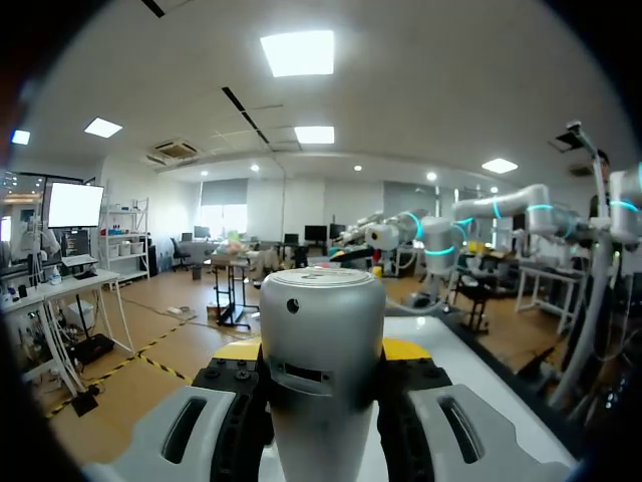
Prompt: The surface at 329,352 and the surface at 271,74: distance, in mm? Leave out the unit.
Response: 2383

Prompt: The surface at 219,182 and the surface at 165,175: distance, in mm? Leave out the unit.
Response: 1610

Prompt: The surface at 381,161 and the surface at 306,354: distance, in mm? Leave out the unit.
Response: 4341

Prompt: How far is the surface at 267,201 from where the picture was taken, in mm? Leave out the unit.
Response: 5204

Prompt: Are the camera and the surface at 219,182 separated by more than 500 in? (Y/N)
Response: N

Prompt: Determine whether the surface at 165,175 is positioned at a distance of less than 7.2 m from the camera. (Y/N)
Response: Y

